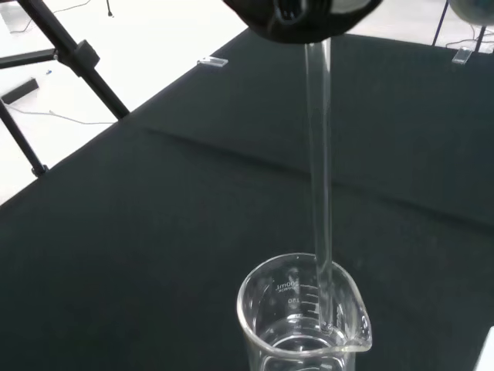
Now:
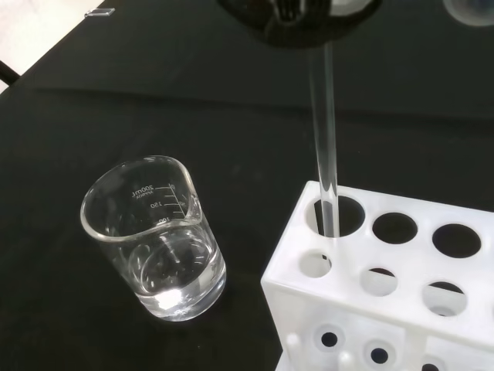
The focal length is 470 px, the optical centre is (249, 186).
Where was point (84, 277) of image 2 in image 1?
[191, 352]
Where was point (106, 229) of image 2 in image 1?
[253, 324]
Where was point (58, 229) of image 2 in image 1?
[164, 289]
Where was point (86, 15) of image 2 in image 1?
[198, 61]
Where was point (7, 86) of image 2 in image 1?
[116, 119]
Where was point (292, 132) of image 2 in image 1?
[420, 234]
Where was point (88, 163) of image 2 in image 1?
[198, 221]
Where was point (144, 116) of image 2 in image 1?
[257, 181]
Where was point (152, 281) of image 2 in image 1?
out of view
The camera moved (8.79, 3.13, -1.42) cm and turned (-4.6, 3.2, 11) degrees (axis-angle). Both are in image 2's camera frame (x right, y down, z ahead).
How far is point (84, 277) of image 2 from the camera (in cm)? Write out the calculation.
Same point in image 1: (191, 352)
Lens distortion: small
Without the rotation = (191, 352) rotated by (4.6, -3.2, -11) degrees = (195, 322)
Shift in x = 195 − 84 = 111 px
Pixels from centre = 195 − 249 = -54 px
Depth = (focal length × move right − pixels from centre × move ahead) / shift = (470 × 8.79 − (-54) × (-1.42)) / 111 = (4131.3 − 76.68) / 111 = 4054.62 / 111 = 36.5 cm
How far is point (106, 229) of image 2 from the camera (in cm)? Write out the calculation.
Same point in image 1: (253, 324)
Lens distortion: small
Without the rotation = (253, 324) rotated by (4.6, -3.2, -11) degrees = (249, 283)
Shift in x = 249 − 106 = 143 px
Pixels from centre = 249 − 249 = 0 px
Depth = (focal length × move right − pixels from centre × move ahead) / shift = (470 × 8.79 − 0 × (-1.42)) / 143 = (4131.3 − 0) / 143 = 4131.3 / 143 = 28.9 cm
